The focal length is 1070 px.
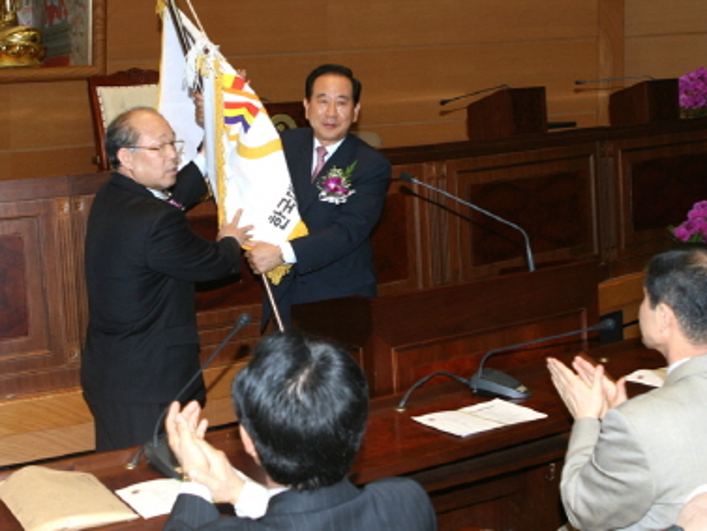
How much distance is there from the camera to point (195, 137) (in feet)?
12.4

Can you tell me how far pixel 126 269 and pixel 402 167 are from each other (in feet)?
6.10

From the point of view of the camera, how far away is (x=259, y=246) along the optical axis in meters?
3.25

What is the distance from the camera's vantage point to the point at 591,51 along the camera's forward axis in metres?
7.07

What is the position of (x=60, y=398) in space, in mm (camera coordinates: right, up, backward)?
(-1014, -461, -3771)

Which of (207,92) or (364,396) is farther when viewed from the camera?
(207,92)

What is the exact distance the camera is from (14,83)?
5.90 m

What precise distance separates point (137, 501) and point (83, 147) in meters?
4.34

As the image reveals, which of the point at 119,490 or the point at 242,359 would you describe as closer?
the point at 119,490

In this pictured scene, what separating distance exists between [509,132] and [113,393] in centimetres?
264

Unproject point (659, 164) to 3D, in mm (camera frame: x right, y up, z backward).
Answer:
(1567, 519, -5400)

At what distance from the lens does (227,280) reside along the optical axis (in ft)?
13.0

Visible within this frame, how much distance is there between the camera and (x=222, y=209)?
11.0 feet

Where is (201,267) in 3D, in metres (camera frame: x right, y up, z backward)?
(-0.41, 0.00, -2.89)

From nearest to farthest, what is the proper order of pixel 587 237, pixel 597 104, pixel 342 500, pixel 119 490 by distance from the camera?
pixel 342 500 < pixel 119 490 < pixel 587 237 < pixel 597 104

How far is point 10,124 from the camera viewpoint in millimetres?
5932

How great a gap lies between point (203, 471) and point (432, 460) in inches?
30.9

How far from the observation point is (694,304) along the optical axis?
1945 mm

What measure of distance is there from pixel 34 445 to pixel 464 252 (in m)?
1.95

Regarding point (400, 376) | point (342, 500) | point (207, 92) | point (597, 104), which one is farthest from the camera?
point (597, 104)

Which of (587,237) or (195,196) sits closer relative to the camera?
(195,196)

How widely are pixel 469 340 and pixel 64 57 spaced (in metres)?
4.00

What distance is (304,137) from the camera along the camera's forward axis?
3.48 meters
